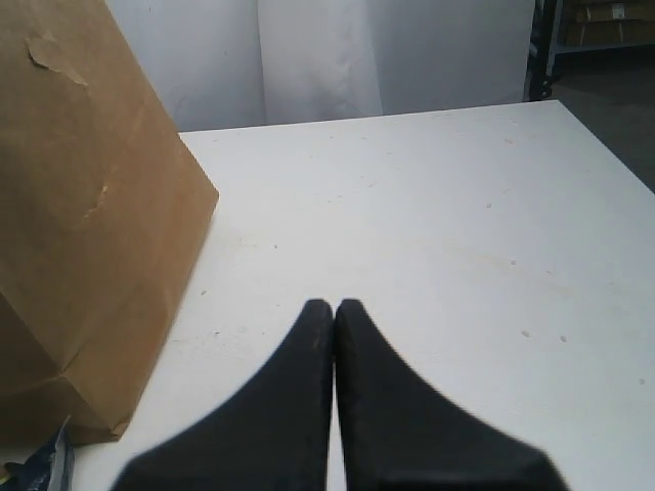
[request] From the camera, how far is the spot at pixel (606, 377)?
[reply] About 32.0 centimetres from the camera.
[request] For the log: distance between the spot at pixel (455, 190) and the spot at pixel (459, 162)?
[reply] Looks like 6.4 centimetres.
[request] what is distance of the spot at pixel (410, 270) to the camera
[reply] It's 42.1 centimetres away.
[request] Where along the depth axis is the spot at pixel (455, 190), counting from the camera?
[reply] That's 51.8 centimetres.
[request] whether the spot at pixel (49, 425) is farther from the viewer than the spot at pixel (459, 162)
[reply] nope
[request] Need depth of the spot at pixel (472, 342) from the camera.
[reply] Depth: 35.2 centimetres.
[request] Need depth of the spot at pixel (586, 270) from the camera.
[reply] Estimated at 40.4 centimetres.
